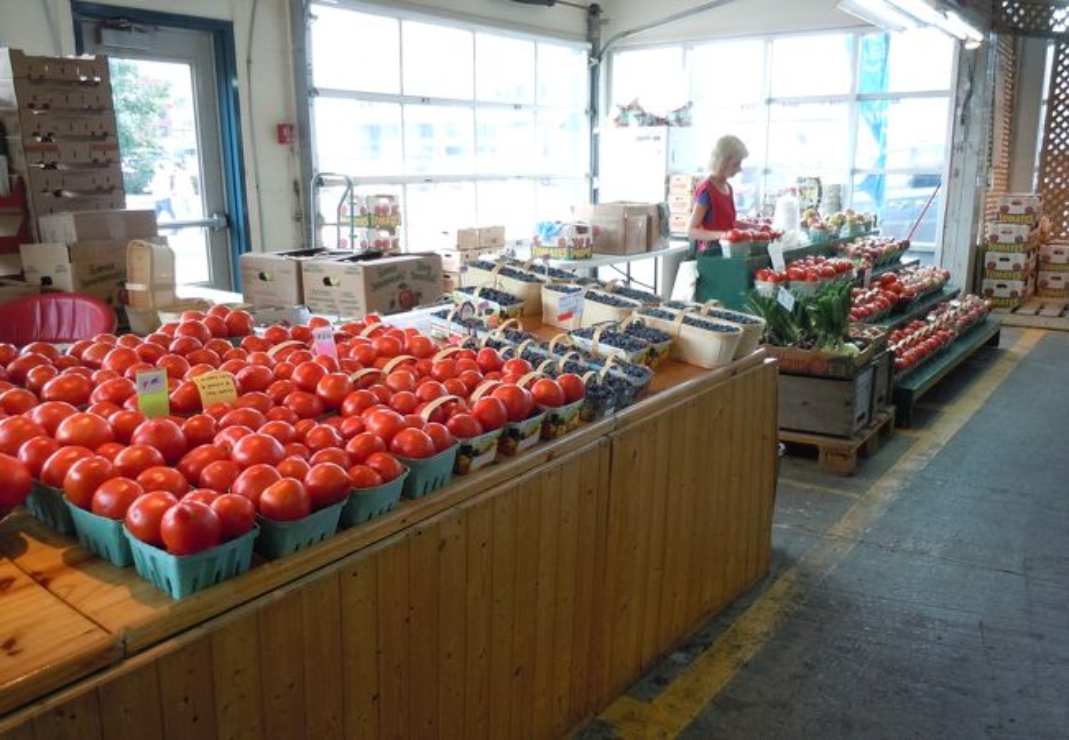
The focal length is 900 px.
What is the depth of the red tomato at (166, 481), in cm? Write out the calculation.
Edge pixels: (136, 478), (189, 488)
Physical span ≈ 10.0 cm
Apparent span = √((189 − 136)² + (488 − 478)²) = 54 px
Distance from the camera = focal length × physical span ÷ apparent span = 900 × 10.0 ÷ 54 = 166.7 cm
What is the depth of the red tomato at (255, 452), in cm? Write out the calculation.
Edge pixels: (231, 453), (285, 449)
Physical span ≈ 10.7 cm
Apparent span = √((285 − 231)² + (453 − 449)²) = 54 px
Distance from the camera = focal length × physical span ÷ apparent span = 900 × 10.7 ÷ 54 = 178.3 cm
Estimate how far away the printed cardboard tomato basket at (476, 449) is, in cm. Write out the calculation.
Edge pixels: (455, 472), (503, 429)
Physical span ≈ 14.9 cm
Apparent span = √((503 − 455)² + (472 − 429)²) = 64 px
Distance from the camera = focal length × physical span ÷ apparent span = 900 × 14.9 ÷ 64 = 209.5 cm
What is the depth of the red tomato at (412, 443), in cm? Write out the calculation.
Edge pixels: (389, 446), (435, 446)
Physical span ≈ 9.8 cm
Apparent span = 435 − 389 = 46 px
Distance from the camera = focal length × physical span ÷ apparent span = 900 × 9.8 ÷ 46 = 191.7 cm
